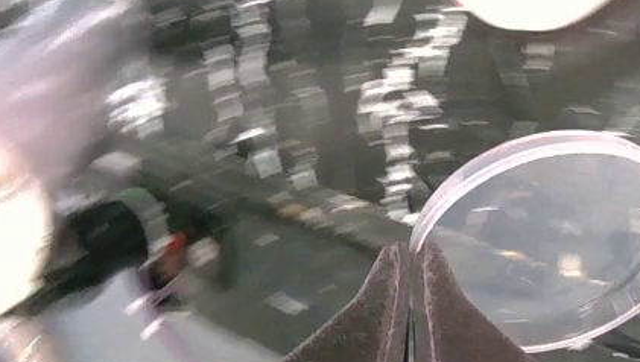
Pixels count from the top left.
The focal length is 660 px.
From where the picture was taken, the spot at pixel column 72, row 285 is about 514 mm away.
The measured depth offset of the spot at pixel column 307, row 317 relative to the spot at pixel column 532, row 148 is 348 mm.
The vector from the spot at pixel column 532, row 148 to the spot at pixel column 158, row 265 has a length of 486 mm.
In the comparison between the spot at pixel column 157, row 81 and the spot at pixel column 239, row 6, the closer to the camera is the spot at pixel column 239, row 6.
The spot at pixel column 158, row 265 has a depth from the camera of 598 mm.
